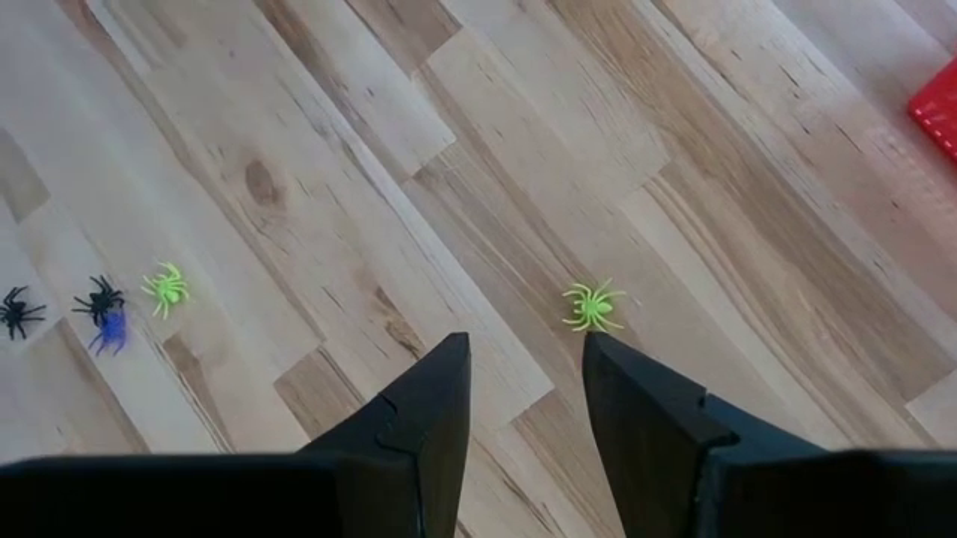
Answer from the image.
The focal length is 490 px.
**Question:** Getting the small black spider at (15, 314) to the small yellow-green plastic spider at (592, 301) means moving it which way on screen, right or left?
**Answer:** right

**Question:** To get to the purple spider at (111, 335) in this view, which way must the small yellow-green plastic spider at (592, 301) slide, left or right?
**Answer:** left

